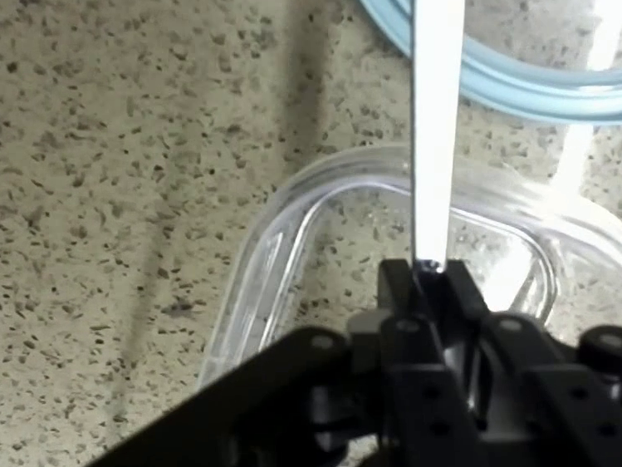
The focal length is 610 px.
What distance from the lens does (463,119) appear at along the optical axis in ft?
0.72

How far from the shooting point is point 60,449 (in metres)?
0.26

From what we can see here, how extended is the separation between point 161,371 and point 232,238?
0.211ft

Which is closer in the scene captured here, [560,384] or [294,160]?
[560,384]

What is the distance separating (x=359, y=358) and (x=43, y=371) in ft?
0.59

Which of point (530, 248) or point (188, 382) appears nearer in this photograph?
point (530, 248)

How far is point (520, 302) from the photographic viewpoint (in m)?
0.23

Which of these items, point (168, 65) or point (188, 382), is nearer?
point (168, 65)

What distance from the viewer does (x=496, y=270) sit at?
0.23m

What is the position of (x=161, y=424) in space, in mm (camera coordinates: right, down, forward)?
(-24, 31, 98)

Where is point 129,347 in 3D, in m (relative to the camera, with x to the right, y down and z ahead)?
(-0.074, 0.047, 0.248)

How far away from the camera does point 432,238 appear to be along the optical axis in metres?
0.16

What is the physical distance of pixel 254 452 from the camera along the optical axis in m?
0.11

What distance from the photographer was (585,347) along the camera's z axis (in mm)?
126

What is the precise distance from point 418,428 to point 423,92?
8.1cm

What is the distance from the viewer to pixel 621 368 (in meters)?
0.12

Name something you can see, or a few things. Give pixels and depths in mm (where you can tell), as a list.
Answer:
- see-through rectangular container (261, 287)
- metal spoon (438, 114): 144 mm

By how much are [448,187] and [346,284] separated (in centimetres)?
9.2
